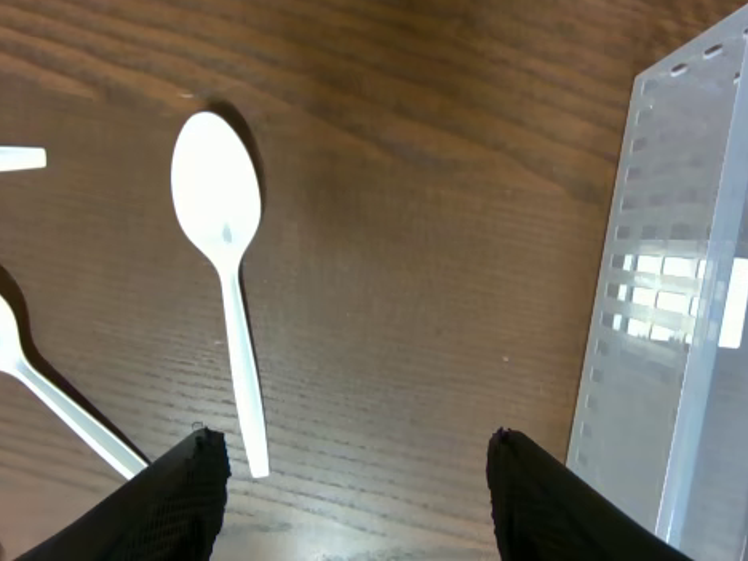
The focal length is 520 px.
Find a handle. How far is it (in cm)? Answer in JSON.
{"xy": [240, 344], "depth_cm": 24.3}
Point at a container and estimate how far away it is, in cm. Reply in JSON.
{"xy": [716, 440], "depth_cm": 26.5}
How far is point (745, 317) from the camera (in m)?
0.261
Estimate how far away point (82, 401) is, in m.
0.240
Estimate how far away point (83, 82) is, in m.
0.228
